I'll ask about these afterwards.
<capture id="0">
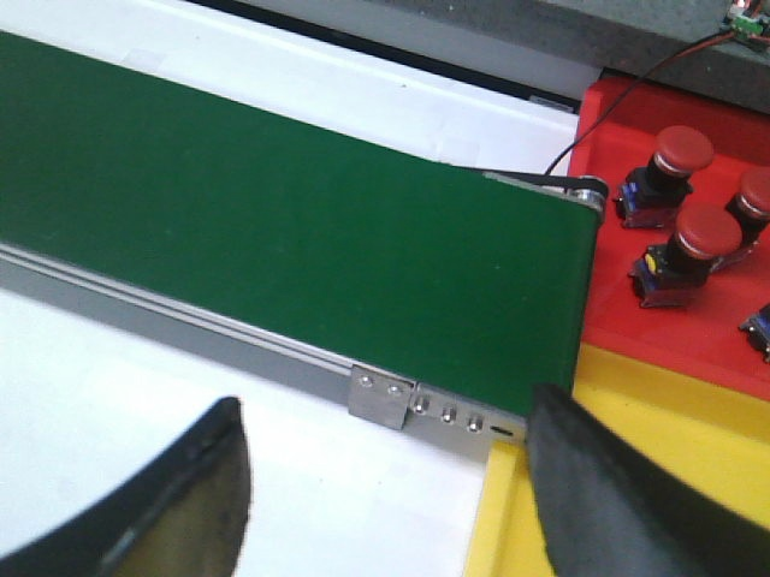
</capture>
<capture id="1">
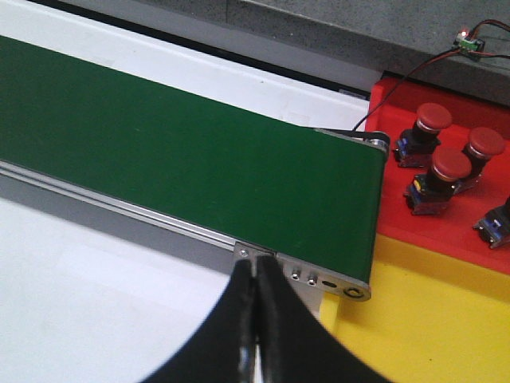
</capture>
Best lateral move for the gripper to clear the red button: left.
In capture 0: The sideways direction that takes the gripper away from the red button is left.
